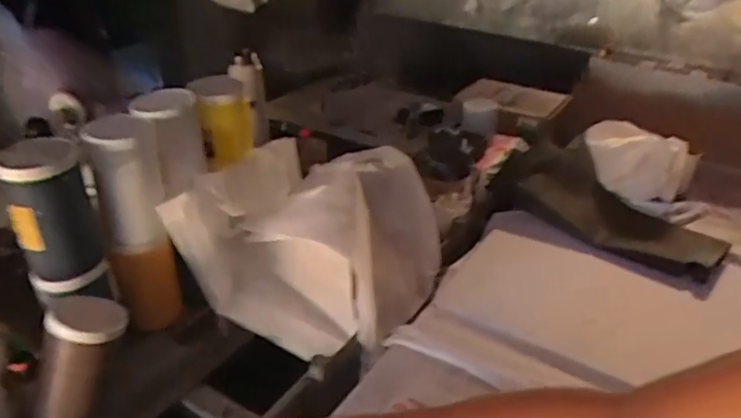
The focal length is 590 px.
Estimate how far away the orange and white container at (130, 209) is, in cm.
85.5
